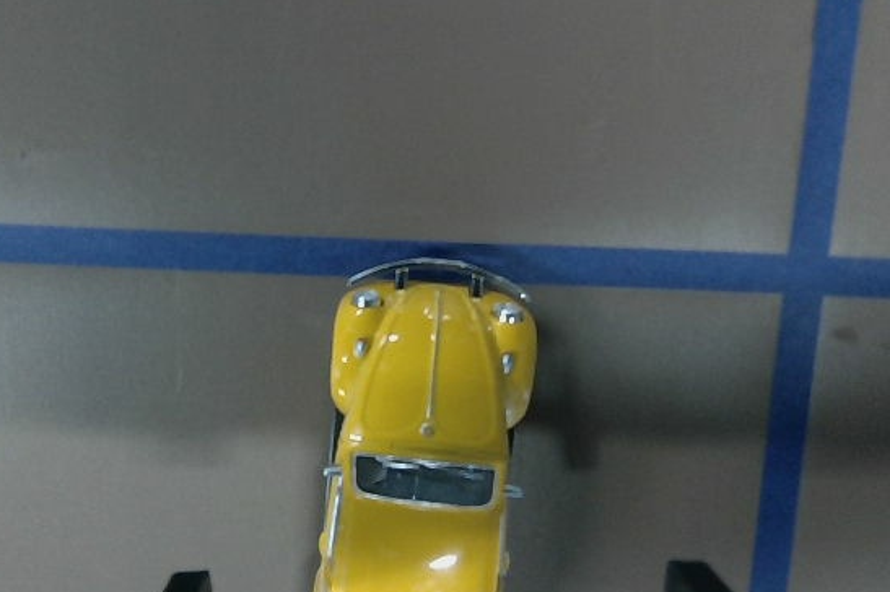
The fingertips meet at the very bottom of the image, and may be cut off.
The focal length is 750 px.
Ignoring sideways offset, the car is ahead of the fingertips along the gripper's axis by 0.4 inches.
